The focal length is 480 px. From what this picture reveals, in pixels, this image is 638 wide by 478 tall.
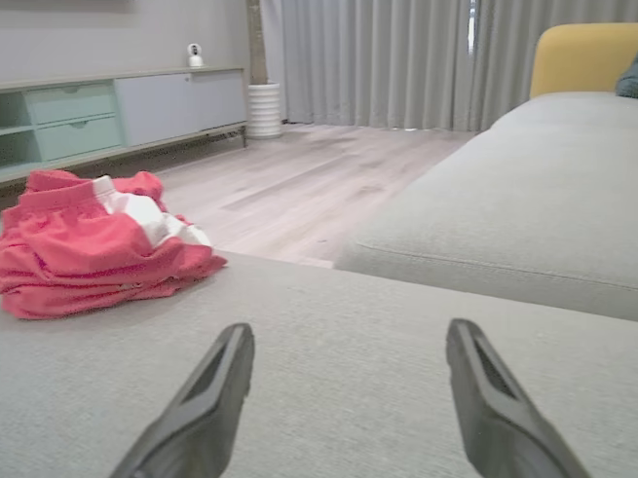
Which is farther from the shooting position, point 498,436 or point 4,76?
point 4,76

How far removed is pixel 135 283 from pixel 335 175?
2.147m

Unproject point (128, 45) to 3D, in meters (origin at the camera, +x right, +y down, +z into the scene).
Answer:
(-1.075, -1.086, 2.900)

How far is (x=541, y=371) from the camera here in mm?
293

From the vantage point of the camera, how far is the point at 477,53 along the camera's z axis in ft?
11.700

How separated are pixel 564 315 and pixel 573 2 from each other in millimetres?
3556

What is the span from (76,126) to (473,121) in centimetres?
269.3

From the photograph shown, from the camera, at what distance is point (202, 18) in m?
3.364

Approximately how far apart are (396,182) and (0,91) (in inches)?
66.36

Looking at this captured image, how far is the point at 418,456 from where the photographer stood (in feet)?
0.757

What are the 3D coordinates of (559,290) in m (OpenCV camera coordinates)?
(0.277, 0.059, 0.537)

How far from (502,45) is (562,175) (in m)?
3.065

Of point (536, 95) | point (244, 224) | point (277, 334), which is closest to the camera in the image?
point (277, 334)

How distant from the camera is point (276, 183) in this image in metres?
2.416

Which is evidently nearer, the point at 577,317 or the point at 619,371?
the point at 619,371

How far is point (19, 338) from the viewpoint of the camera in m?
0.385

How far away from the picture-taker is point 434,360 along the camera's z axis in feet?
1.019

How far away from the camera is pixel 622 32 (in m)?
2.341

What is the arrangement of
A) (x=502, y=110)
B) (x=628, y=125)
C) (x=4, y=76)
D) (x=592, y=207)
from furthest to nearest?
(x=502, y=110) → (x=4, y=76) → (x=628, y=125) → (x=592, y=207)

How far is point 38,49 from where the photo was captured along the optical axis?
2466 millimetres

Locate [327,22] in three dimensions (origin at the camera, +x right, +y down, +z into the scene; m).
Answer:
(0.076, -1.712, 4.054)

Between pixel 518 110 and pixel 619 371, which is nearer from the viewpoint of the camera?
pixel 619 371

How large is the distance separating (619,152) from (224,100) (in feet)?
8.418
